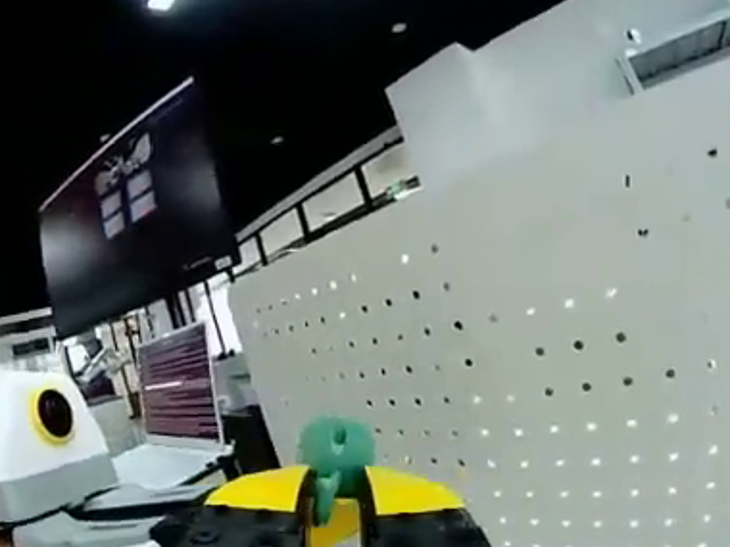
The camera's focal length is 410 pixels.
Find the depth of the dark wall screen seen at (137, 200). Tell me briefly.
Answer:
647mm or so.
Please tell me the depth of the surface at (271, 240) as seen from the camera. Tell me briefly.
Answer:
It's roughly 5188mm from the lens.
please estimate depth for the surface at (506, 511)
Tell me briefly.
Answer:
The surface at (506, 511) sits about 248mm away.
